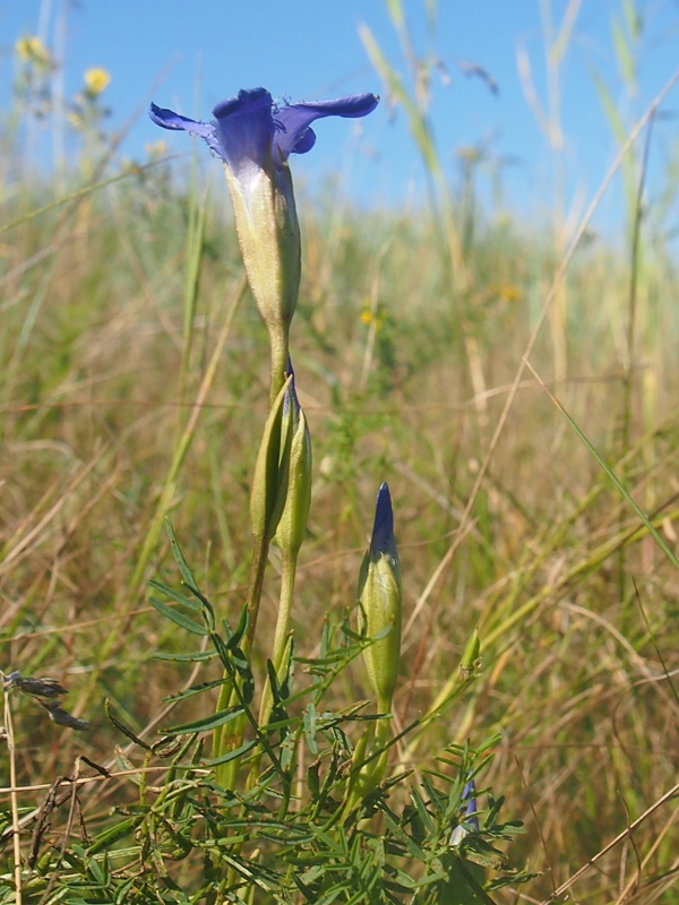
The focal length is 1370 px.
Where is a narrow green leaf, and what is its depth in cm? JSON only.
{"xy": [206, 722], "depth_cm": 22.9}
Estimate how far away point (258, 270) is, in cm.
24.7
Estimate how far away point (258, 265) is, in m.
0.247
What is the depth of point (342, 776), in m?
0.240
